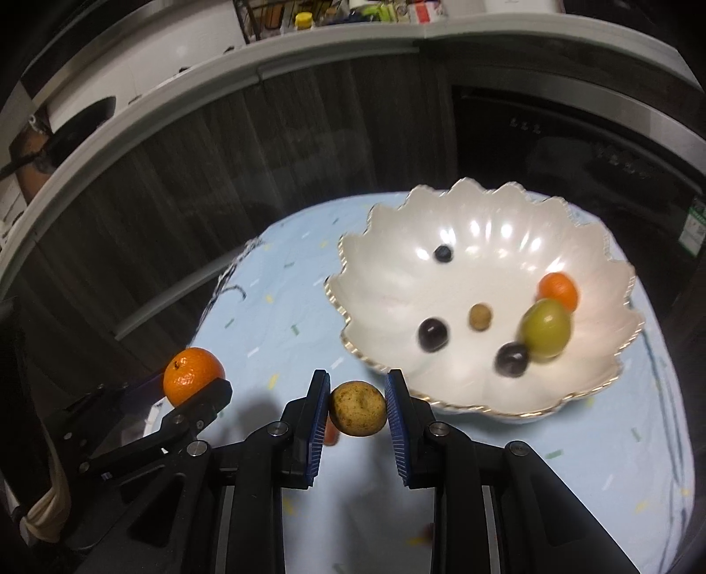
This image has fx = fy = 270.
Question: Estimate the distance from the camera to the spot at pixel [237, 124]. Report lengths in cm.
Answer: 38.0 cm.

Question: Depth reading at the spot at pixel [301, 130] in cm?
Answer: 44.2 cm.

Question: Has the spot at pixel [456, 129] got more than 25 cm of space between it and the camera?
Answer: Yes.

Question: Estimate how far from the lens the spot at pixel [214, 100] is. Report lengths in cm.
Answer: 33.0 cm.

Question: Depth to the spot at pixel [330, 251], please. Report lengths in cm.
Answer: 36.7 cm.

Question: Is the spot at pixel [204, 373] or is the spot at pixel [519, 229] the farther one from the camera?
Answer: The spot at pixel [519, 229].

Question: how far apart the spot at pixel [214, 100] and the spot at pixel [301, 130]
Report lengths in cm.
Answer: 18.3 cm.

